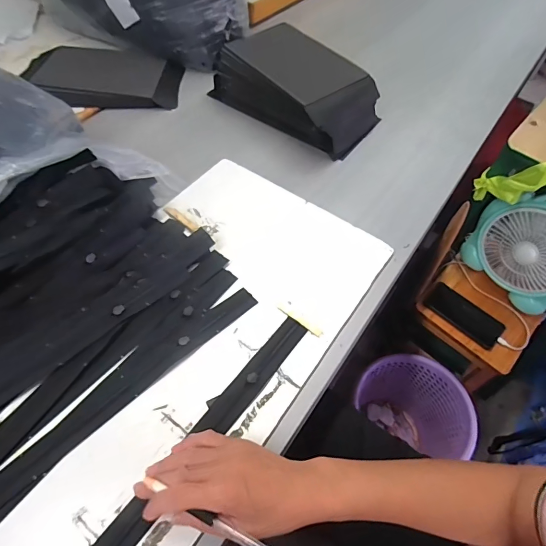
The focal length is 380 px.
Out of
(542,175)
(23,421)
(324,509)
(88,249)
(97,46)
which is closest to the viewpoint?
(324,509)

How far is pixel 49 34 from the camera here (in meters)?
0.823

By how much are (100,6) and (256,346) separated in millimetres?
704

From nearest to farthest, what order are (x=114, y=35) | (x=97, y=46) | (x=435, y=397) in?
(x=114, y=35)
(x=97, y=46)
(x=435, y=397)

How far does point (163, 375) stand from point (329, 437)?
0.234 metres

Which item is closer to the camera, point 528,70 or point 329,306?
point 329,306

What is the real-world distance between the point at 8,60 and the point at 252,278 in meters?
0.708

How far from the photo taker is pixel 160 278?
1.598ft

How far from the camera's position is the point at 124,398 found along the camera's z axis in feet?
1.369

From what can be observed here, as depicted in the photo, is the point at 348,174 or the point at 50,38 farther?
the point at 50,38

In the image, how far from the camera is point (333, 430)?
1.680 ft

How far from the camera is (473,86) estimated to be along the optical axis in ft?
2.752

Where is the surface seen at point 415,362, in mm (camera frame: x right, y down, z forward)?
(352, 220, 945)

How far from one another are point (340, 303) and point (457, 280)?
535 mm

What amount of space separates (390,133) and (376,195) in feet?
0.527

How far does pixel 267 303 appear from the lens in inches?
19.25

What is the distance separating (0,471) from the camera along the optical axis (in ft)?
1.227

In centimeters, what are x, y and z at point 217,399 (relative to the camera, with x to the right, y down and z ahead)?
(-6.0, 13.9, 41.8)

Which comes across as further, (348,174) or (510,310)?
(510,310)

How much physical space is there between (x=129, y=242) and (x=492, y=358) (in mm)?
741

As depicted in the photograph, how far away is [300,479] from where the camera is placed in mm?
348

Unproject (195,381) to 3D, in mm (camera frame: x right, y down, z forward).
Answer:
(-88, 122, 430)

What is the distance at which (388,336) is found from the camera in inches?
41.16
